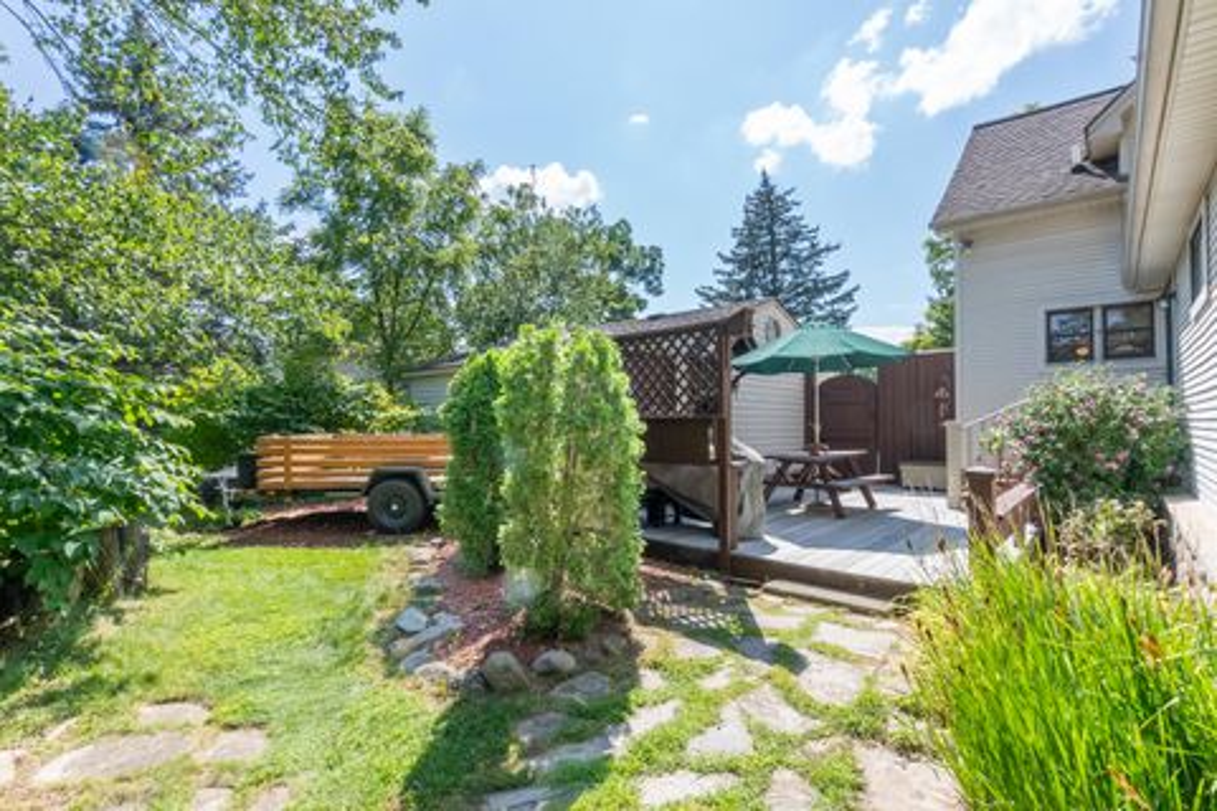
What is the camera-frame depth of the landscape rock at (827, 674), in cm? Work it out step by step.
Edge pixels: (799, 672), (861, 690)
Real size parallel to the image plane ≈ 33.0 cm
Apparent size = sqrt((861 - 799)^2 + (690 - 672)^2) = 65 px
Focal length ≈ 580 px
Depth = focal length * real size / apparent size = 580 * 33.0 / 65 = 294.5 cm
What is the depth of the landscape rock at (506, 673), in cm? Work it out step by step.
Edge pixels: (479, 670), (525, 671)
Real size parallel to the image plane ≈ 23.6 cm
Apparent size = sqrt((525 - 479)^2 + (671 - 670)^2) = 46 px
Depth = focal length * real size / apparent size = 580 * 23.6 / 46 = 297.6 cm
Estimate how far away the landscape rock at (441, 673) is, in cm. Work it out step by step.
Edge pixels: (414, 669), (463, 677)
Real size parallel to the image plane ≈ 27.1 cm
Apparent size = sqrt((463 - 414)^2 + (677 - 669)^2) = 50 px
Depth = focal length * real size / apparent size = 580 * 27.1 / 50 = 314.4 cm
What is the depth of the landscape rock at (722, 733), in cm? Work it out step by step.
Edge pixels: (687, 745), (753, 745)
Real size parallel to the image plane ≈ 28.0 cm
Apparent size = 753 - 687 = 66 px
Depth = focal length * real size / apparent size = 580 * 28.0 / 66 = 246.1 cm
